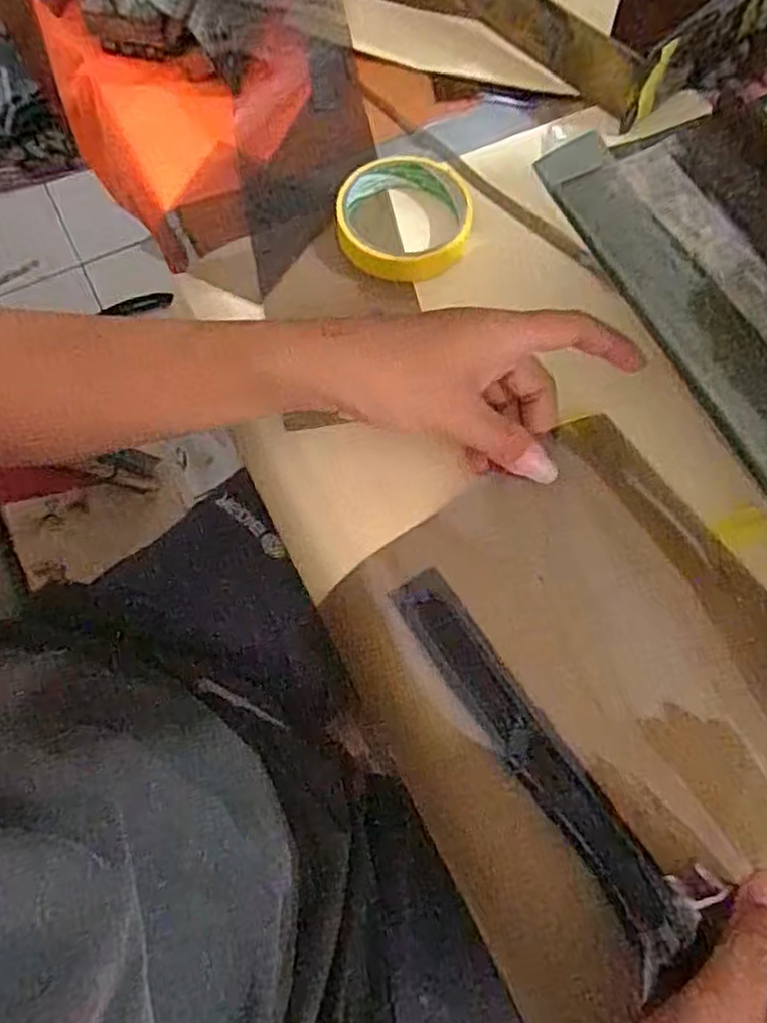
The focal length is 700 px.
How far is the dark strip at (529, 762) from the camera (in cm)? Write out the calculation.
Endpoints: (427, 570), (674, 966)
Actual span ≈ 22.9 cm
Span in the image = sqrt((674 - 427)^2 + (966 - 570)^2) = 467 px
Depth = focal length * actual span / span in the image = 700 * 22.9 / 467 = 34.3 cm
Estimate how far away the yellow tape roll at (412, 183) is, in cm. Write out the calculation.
Endpoints: (335, 219), (473, 219)
Actual span ≈ 9.1 cm
Span in the image = 473 - 335 = 138 px
Depth = focal length * actual span / span in the image = 700 * 9.1 / 138 = 46.2 cm
